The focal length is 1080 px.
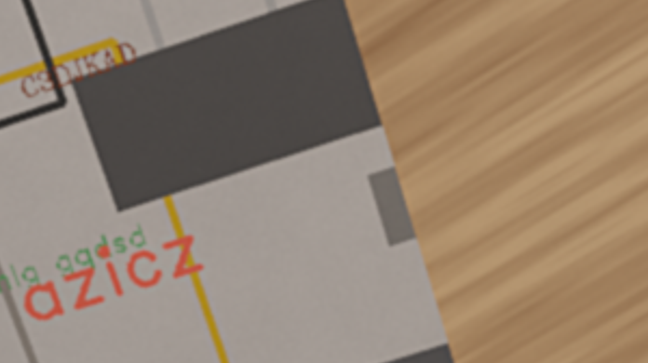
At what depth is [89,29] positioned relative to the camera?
5.31 inches

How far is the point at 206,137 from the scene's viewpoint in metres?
0.14

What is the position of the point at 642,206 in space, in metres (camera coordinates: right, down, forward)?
(0.045, 0.004, 0.158)

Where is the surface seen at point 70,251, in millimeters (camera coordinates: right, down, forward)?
(-33, 9, 139)

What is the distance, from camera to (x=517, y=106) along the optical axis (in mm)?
154

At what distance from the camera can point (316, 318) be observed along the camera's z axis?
0.472ft

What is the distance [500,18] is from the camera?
15.2cm

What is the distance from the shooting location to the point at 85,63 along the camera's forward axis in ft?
0.45

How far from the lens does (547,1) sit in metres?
0.15

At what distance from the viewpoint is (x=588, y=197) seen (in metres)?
0.16

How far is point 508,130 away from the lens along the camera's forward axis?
0.15 metres
